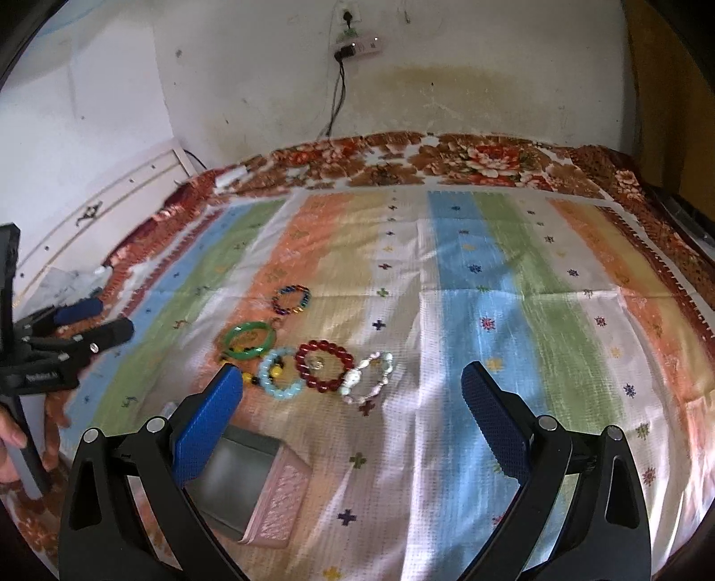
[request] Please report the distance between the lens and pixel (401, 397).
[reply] 26.5 centimeters
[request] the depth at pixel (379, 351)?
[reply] 31.8 centimeters
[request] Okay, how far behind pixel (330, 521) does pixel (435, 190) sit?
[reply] 49.5 centimeters
